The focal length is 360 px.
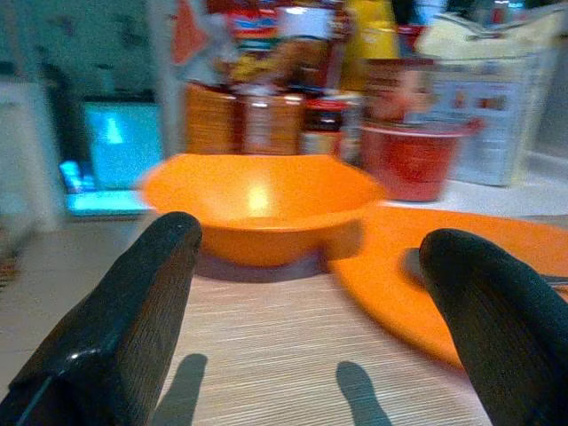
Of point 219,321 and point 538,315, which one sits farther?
point 219,321

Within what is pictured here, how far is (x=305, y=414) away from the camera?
15.6 cm

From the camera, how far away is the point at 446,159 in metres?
0.413

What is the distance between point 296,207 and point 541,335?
0.278m

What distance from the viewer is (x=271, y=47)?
479 mm

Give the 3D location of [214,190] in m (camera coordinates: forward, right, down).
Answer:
(0.330, -0.066, -0.020)

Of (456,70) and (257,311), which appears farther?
(456,70)

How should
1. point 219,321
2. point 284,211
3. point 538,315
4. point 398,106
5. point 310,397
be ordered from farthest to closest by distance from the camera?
point 398,106, point 284,211, point 219,321, point 310,397, point 538,315

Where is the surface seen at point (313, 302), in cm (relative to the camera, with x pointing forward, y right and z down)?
(23.2, 1.7, 5.8)

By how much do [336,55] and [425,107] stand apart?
0.141 m

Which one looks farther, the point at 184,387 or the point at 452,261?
the point at 184,387

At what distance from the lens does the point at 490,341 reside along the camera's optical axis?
74 millimetres

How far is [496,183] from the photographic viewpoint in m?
0.502

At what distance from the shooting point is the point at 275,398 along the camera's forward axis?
0.162 metres

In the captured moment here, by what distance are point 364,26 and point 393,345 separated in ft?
1.477

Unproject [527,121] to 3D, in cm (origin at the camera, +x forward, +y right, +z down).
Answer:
(48.1, 32.0, -12.1)

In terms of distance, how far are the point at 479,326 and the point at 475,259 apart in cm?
1.4

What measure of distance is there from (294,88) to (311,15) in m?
0.092

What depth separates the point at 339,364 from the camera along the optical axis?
18.3cm

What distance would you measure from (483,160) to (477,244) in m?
0.478

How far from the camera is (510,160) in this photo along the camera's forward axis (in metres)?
0.491

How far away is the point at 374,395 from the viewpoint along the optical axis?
0.166m

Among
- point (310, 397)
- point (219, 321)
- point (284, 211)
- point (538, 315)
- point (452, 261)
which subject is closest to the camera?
point (538, 315)
